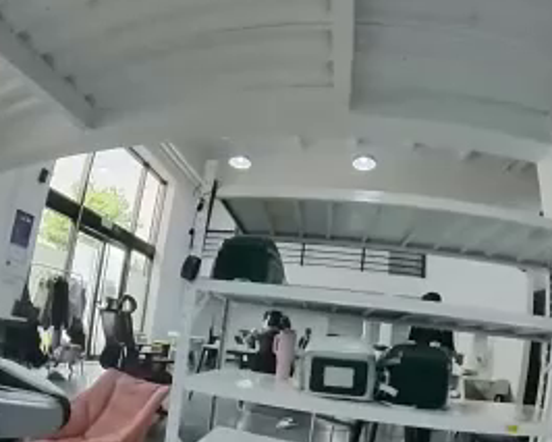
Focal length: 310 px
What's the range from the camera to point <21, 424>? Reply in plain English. About 0.14 m from the camera.
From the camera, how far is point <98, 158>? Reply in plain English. 5.56 m.
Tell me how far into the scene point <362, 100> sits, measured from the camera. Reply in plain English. I'd say 2.15 m.
